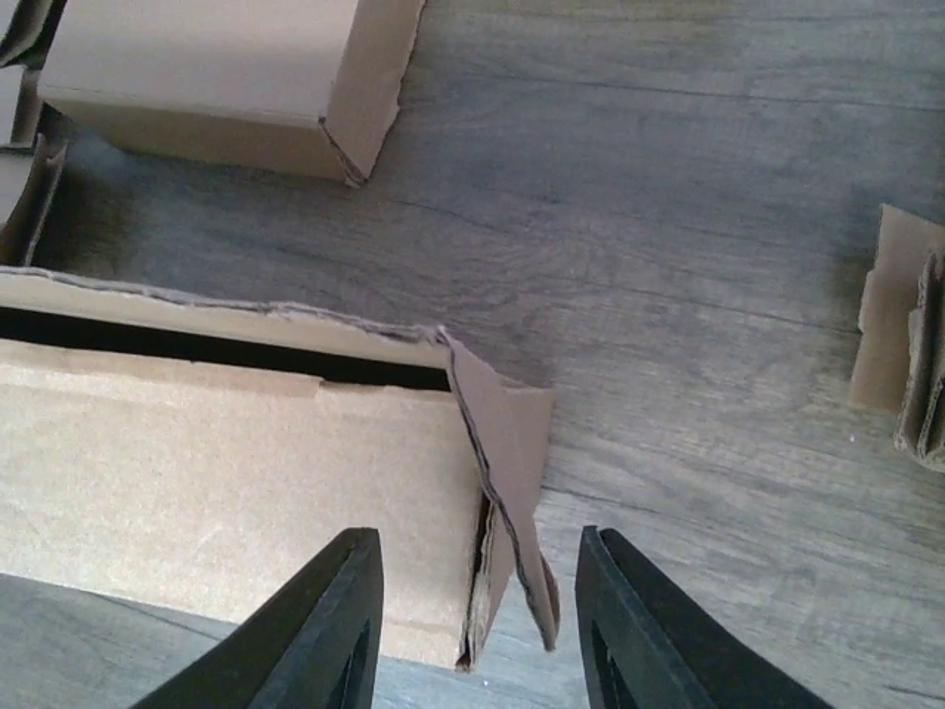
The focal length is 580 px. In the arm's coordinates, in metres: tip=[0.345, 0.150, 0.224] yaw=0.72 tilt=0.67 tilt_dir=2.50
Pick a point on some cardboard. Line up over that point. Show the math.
Cardboard: pixel (276, 84)
Spot straight below the gripper: (543, 507)
Offset right in the image ≈ -0.130 m
Offset up in the image ≈ 0.214 m
Image right, in the arm's axes = (cos(yaw), sin(yaw)) = (cos(0.72), sin(0.72)) = (0.752, 0.659)
Image up, in the arm's axes = (-sin(yaw), cos(yaw)) = (-0.659, 0.752)
Move = offset right × image right + offset up × image up = -0.130 × (0.752, 0.659) + 0.214 × (-0.659, 0.752) = (-0.239, 0.075) m
Target = tip + move = (0.345, 0.150) + (-0.239, 0.075) = (0.106, 0.225) m
Length of the move = √((-0.239)² + 0.075²) = 0.250 m
Lined up to begin with (within 0.02 m)? 0.250 ≥ 0.02, so no
